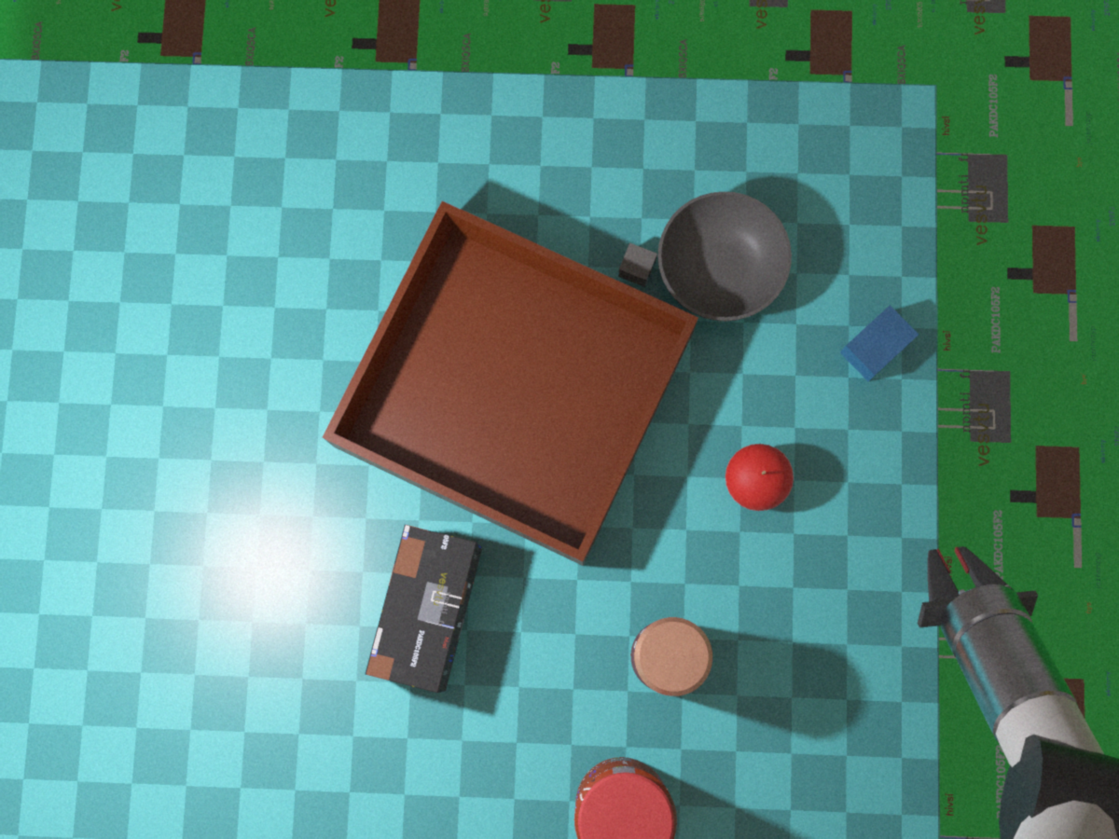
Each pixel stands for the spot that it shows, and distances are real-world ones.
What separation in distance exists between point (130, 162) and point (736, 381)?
0.63 metres

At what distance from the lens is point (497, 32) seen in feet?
8.02

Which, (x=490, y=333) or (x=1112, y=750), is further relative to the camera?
(x=1112, y=750)

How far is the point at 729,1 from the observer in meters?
2.45

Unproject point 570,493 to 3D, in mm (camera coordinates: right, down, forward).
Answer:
(10, 70, 1363)

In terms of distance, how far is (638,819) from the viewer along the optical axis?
1.17 meters

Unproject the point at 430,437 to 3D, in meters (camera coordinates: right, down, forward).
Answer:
(-0.123, 0.017, 1.374)

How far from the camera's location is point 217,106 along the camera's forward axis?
56.47 inches

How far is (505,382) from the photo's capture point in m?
1.38

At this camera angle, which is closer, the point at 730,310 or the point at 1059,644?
the point at 730,310

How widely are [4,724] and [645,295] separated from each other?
715 mm

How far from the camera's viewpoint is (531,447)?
137.0 centimetres

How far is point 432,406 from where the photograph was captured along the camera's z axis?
1378mm

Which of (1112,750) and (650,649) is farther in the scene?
(1112,750)

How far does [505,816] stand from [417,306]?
48.6 centimetres

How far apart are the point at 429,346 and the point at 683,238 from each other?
266 mm

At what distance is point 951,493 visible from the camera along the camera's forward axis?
7.561ft
